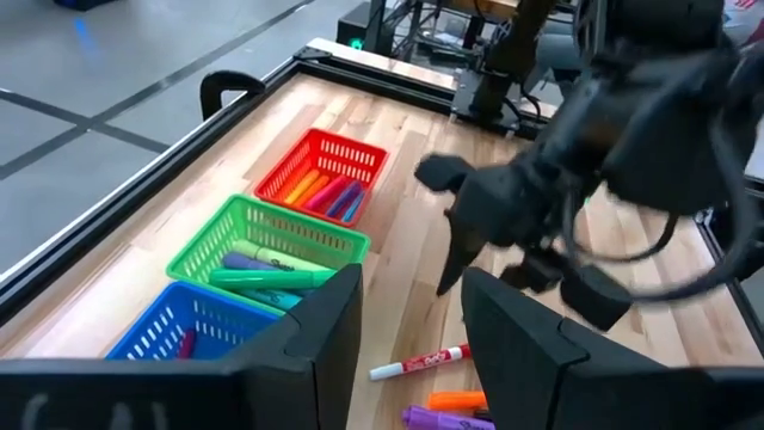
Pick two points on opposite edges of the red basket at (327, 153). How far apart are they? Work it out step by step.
Physical size ≈ 12.8 cm
Edges: (279, 160), (370, 190)
Apparent size = √((370 − 279)² + (190 − 160)²) = 96 px
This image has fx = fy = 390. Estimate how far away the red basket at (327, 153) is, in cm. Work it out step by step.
Depth = focal length × physical size ÷ apparent size = 390 × 12.8 ÷ 96 = 52.0 cm
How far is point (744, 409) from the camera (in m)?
0.04
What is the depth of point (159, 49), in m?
2.49
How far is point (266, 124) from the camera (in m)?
0.60
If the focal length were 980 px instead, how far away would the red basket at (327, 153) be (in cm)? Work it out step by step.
Depth = focal length × physical size ÷ apparent size = 980 × 12.8 ÷ 96 = 130.7 cm
